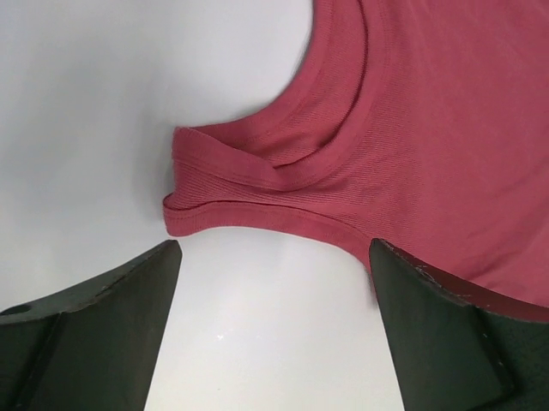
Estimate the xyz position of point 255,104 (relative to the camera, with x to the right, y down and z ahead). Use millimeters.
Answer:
(-15, -69, 223)

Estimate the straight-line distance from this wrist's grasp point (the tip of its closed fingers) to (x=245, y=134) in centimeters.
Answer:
9.4

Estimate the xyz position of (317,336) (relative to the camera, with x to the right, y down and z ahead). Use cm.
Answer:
(3.2, 10.1, 26.5)

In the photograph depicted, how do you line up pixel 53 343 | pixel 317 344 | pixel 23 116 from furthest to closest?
pixel 317 344
pixel 23 116
pixel 53 343

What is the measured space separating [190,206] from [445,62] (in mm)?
244

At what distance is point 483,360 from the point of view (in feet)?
0.223

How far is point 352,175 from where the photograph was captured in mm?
254

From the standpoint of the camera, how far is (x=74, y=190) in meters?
0.187

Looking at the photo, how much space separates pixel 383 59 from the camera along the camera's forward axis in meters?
0.256

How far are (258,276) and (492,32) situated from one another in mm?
301

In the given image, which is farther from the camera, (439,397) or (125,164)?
(125,164)

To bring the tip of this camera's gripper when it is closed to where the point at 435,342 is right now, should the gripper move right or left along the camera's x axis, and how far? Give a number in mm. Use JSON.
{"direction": "right", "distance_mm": 44}

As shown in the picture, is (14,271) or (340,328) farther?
(340,328)

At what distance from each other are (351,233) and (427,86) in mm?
139

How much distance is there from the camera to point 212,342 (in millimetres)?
230

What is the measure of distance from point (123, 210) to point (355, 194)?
0.164 metres

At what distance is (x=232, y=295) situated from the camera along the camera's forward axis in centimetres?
23.2

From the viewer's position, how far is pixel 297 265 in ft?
0.818

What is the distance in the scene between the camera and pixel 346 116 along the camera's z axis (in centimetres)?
25.0

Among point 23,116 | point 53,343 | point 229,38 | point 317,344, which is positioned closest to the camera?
point 53,343

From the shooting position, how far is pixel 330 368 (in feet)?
0.897

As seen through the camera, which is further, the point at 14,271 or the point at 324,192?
the point at 324,192

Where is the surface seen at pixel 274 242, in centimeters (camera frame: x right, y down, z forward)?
(-0.2, 2.5, 24.0)

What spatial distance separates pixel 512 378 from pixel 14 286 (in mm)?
222

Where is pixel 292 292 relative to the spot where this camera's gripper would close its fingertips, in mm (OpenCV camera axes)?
(13, 45, 101)

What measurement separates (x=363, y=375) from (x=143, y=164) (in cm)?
24.7

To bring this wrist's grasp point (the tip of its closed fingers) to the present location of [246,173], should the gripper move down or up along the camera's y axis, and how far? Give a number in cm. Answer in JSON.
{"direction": "up", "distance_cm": 4.0}
